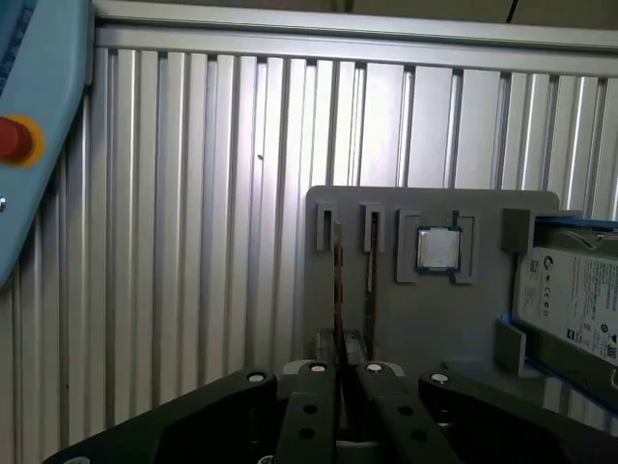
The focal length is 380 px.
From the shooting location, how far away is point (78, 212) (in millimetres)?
313

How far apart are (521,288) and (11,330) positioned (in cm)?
42.4

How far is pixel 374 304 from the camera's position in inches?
12.28

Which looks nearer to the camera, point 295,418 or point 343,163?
point 295,418

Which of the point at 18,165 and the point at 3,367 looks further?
the point at 3,367

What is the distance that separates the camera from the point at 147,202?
31.3cm

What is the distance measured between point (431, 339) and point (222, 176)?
0.219 m

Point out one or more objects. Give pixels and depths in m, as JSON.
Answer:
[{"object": "hard drive", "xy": [570, 290], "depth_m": 0.246}, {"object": "grey holder", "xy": [435, 329], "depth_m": 0.316}, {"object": "square silver chip", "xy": [437, 248], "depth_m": 0.298}, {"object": "ribbed counter", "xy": [194, 241], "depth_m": 0.316}, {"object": "red button", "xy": [12, 140], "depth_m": 0.259}]

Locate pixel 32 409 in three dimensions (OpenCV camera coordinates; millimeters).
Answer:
(-242, 151, 330)

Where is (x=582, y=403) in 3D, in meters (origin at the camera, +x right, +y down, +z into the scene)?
(0.239, 0.146, 0.331)

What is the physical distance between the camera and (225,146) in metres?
0.309

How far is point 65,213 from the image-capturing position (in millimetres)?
313

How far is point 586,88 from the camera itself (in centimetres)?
30.6

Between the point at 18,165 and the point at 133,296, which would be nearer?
the point at 18,165

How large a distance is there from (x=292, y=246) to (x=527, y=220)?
17.9 centimetres

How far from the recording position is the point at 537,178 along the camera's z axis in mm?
313

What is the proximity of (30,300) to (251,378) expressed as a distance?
30.4 centimetres

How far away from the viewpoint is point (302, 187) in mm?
312
